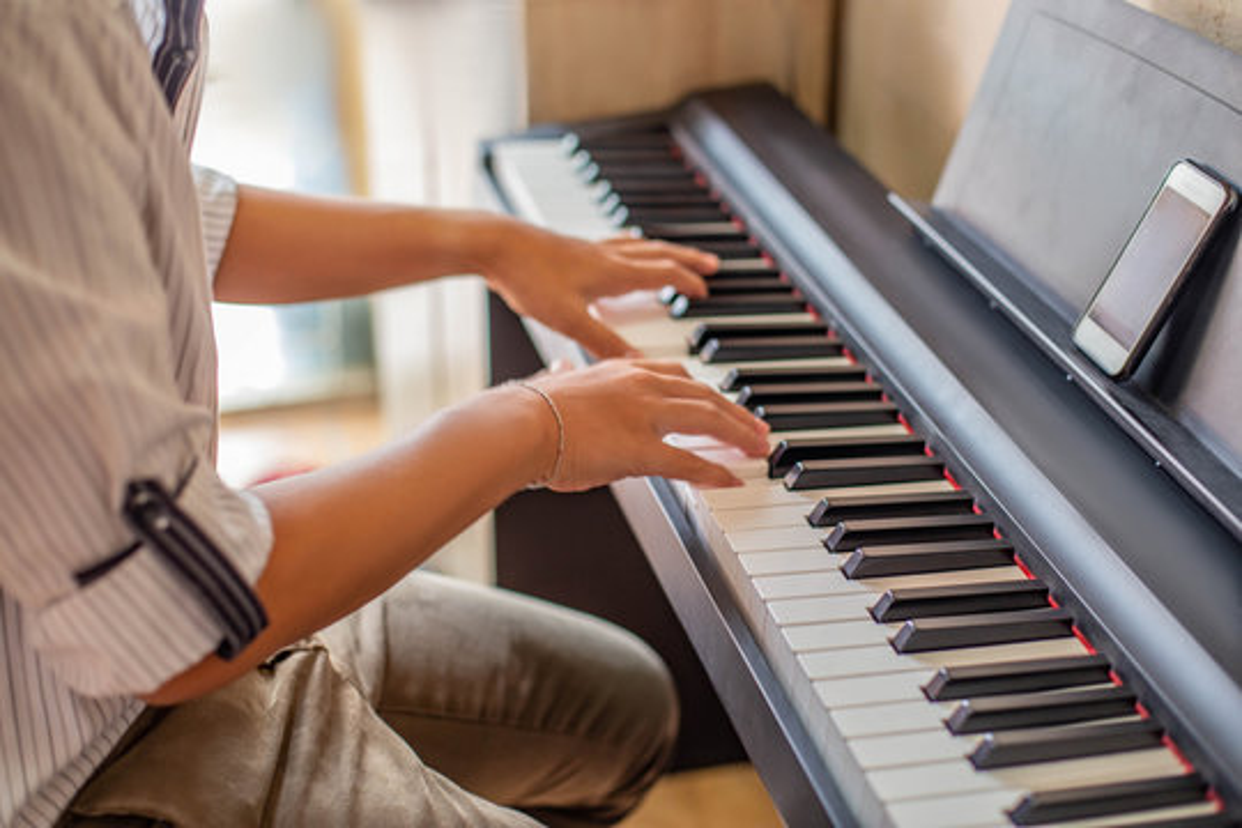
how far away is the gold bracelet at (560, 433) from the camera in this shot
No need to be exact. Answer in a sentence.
The distance between the lens and the gold bracelet at (560, 433) is 1.16 meters.
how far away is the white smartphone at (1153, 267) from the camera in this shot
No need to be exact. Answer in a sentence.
The distance between the lens and the white smartphone at (1153, 267) is 1.17 meters.
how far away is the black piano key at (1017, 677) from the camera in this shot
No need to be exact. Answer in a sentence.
The distance between the lens and the black piano key at (1017, 677) is 1.05 meters.
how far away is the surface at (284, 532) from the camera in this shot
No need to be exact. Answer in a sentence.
The distance between the lens and the surface at (284, 532) is 1.02 meters.
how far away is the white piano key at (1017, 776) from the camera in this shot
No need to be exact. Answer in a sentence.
The distance between the lens and the white piano key at (1017, 776) is 1.00 meters.
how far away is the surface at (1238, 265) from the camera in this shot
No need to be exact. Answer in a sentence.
The distance between the lens and the surface at (1238, 265) is 1.13 meters.
